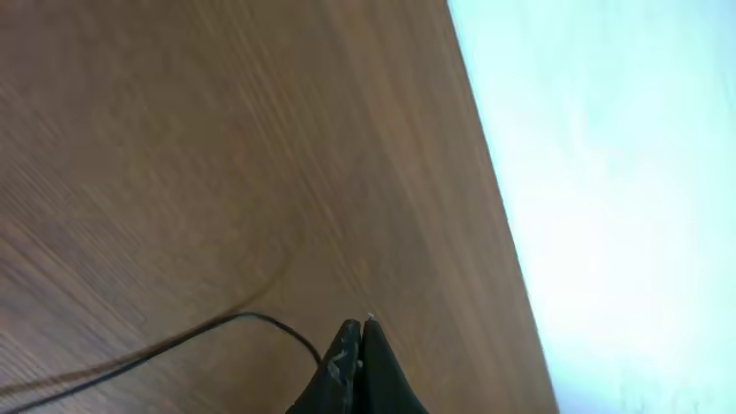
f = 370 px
### Need the farther of the spot at pixel (263, 247) and the spot at pixel (386, 25) from the camera. Tell me briefly.
The spot at pixel (386, 25), by depth.

### What is the Euclidean distance between the spot at pixel (145, 158) and the spot at pixel (386, 25)? Tell me briefly.
Just about 232 mm.

### Estimate depth: the spot at pixel (258, 388). Tell me briefly.
289 mm or so.

### From where this photo was taken, how far away is the spot at pixel (145, 158)? Answer in a sentence.
That's 227 mm.

### distance camera the spot at pixel (442, 68)
Tell me briefly.
Looks like 390 mm.

